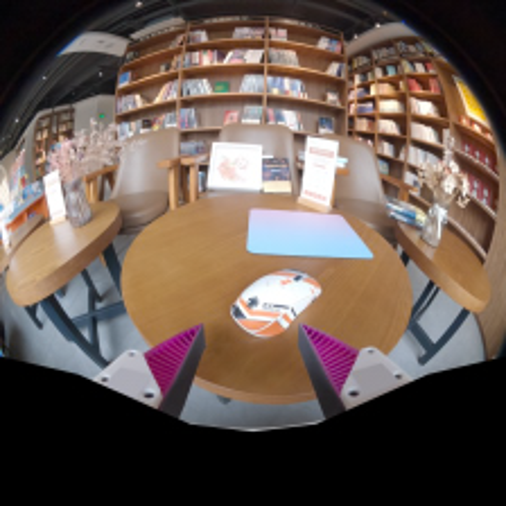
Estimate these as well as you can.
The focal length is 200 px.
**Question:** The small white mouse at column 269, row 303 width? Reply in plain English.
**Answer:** The width of the small white mouse at column 269, row 303 is 2.5 in.

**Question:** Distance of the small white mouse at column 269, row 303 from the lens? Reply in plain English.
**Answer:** Seen from the camera, the small white mouse at column 269, row 303 lies at a depth of 8.9 in.

